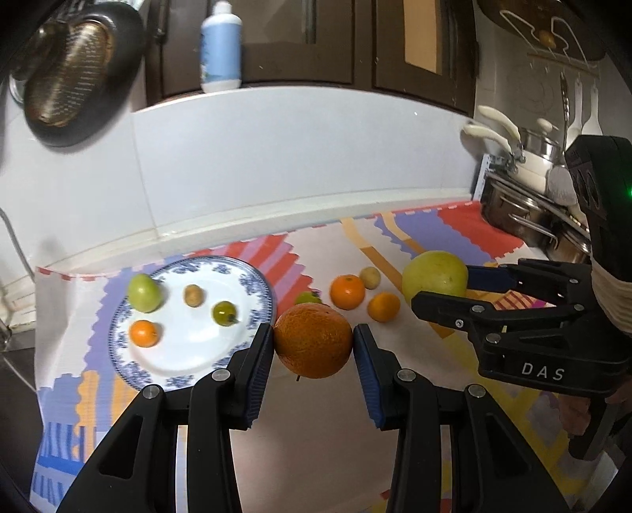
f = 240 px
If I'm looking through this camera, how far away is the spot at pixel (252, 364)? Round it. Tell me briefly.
The depth is 8 cm.
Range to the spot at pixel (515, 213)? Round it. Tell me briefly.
39 cm, roughly.
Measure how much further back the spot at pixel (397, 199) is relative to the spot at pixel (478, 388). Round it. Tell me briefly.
That's about 39 cm.
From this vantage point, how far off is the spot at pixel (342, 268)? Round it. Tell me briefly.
I'd estimate 34 cm.
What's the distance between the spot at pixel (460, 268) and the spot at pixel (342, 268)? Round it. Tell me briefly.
Best guess: 20 cm.
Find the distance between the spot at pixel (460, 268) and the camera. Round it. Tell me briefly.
Somewhere near 14 cm.
